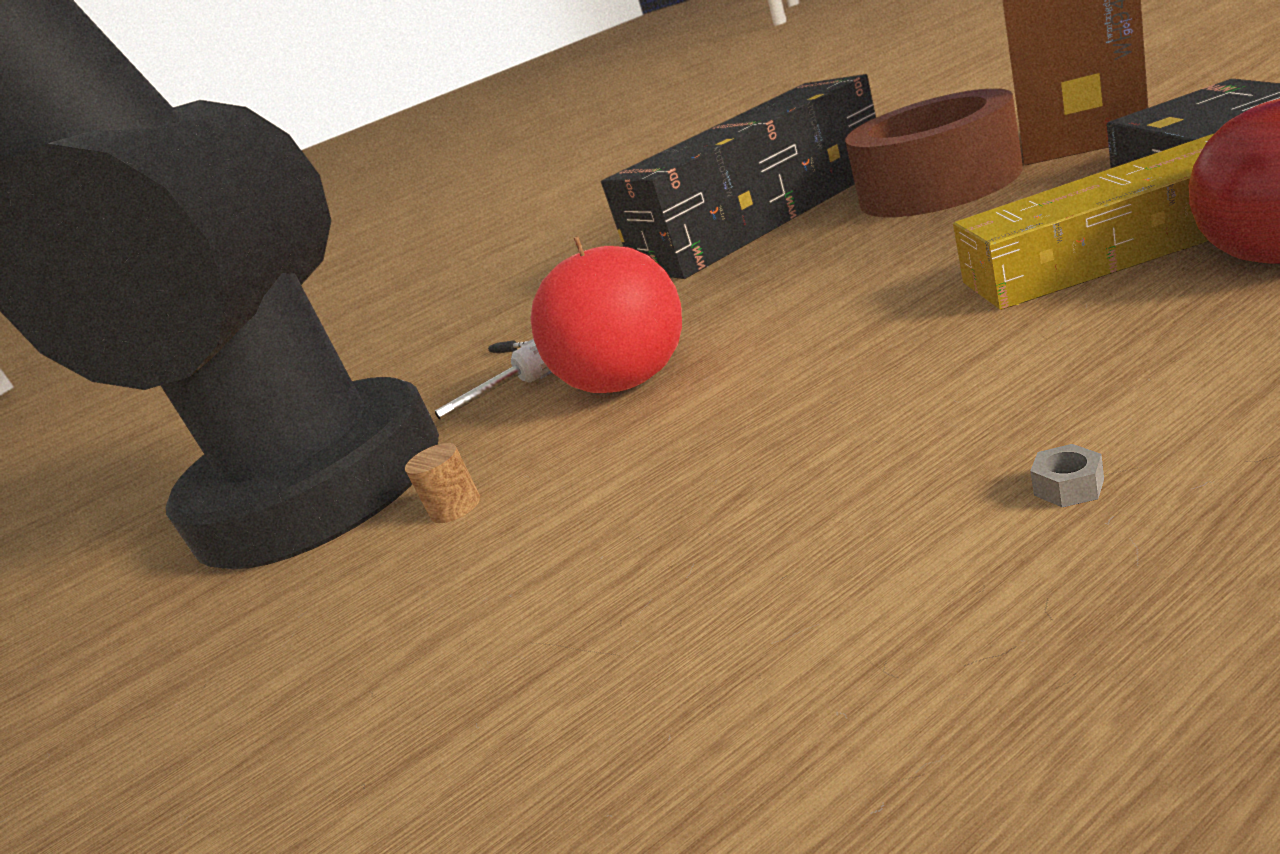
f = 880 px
Hey, which is nearer the camera, the plug at (505,346) or the cylinder at (443,483)?
Answer: In this photo, of the plug at (505,346) and the cylinder at (443,483), the one closer to the camera is the cylinder.
Can you see whether the box at (740,176) or the spot at (294,197) is farther from the camera?
Answer: Out of the box at (740,176) and the spot at (294,197), the one further from the camera is the box at (740,176).
Estimate how far the spot at (1023,38) lies from the box at (740,176) in the physical scene. Use millimetres.
Answer: From the box at (740,176) to the spot at (1023,38) it is 193 mm.
Who is nearer to the camera, the spot at (487,344) or the spot at (58,239)?
Answer: In the depth comparison of the spot at (487,344) and the spot at (58,239), the closer one is the spot at (58,239).
If I'm looking through this camera, how far away is the spot at (1023,38)? Use millimetres.
Answer: From the viewpoint of this photo, the spot at (1023,38) is 547 mm away.
How far into the scene is the spot at (958,118), counting from the camera? Use millimetres.
Answer: In camera coordinates, the spot at (958,118) has a depth of 612 mm.
Let me check the distance from the plug at (505,346) to the cylinder at (443,483). Use millimetres.
Answer: The distance of the plug at (505,346) from the cylinder at (443,483) is about 206 mm.
